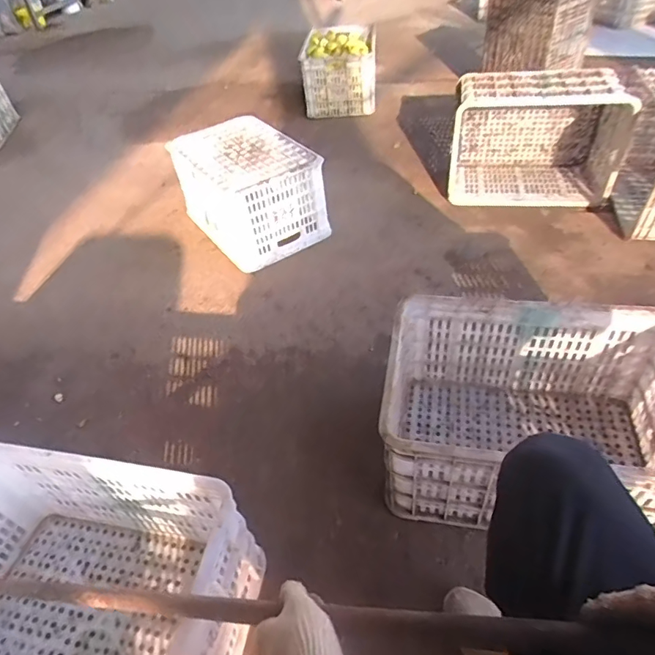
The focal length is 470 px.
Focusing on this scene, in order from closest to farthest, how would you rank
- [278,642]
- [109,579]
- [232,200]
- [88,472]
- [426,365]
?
[278,642], [88,472], [109,579], [426,365], [232,200]

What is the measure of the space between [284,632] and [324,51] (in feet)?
7.355

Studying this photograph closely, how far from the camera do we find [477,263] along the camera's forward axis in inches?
54.45

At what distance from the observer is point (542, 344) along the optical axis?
37.67 inches

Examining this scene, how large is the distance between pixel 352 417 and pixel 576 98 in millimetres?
1161

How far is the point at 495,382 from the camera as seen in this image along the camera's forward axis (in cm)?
104.7

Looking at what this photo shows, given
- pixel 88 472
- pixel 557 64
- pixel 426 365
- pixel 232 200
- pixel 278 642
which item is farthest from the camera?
pixel 557 64

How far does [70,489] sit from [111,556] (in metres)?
0.159

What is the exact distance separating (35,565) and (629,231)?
5.661ft

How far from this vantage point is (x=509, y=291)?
130.7 centimetres

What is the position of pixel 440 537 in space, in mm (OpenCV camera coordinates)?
(213, 395, 878)

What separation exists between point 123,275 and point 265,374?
0.727 meters

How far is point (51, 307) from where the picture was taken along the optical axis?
1447 mm

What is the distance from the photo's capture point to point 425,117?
6.618 ft

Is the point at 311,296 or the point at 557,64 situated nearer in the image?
the point at 311,296

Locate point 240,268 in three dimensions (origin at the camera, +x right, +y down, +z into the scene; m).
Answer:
(-0.271, -0.184, 1.470)

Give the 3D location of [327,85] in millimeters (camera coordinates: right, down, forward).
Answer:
(-2, -1046, 2034)

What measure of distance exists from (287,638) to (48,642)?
61.7 cm

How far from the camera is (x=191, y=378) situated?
46.83 inches

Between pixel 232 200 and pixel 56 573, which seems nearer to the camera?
pixel 56 573

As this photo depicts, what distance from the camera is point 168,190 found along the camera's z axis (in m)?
1.832

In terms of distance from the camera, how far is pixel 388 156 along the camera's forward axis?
187.3cm

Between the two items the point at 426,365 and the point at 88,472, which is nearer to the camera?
the point at 88,472
